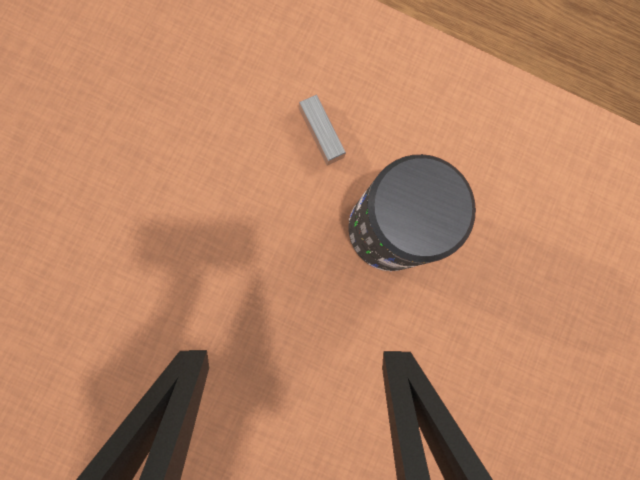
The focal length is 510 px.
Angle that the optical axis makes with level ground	82°
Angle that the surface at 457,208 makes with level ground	0°
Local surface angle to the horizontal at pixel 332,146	0°
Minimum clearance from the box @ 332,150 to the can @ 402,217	4 centimeters
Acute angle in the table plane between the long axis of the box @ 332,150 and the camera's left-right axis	64°
